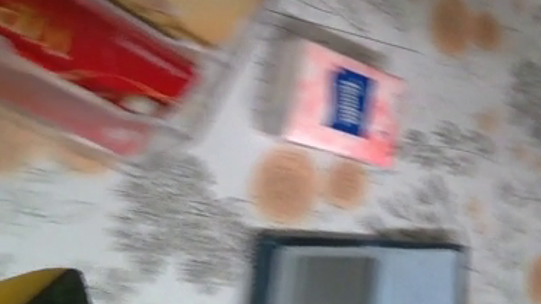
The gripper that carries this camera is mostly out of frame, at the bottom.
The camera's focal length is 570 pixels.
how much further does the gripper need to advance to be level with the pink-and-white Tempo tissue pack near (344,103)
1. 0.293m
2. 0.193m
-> 2
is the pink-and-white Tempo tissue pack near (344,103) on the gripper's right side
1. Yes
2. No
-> 1
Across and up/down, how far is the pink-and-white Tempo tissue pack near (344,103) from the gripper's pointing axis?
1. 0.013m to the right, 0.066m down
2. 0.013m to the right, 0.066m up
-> 1
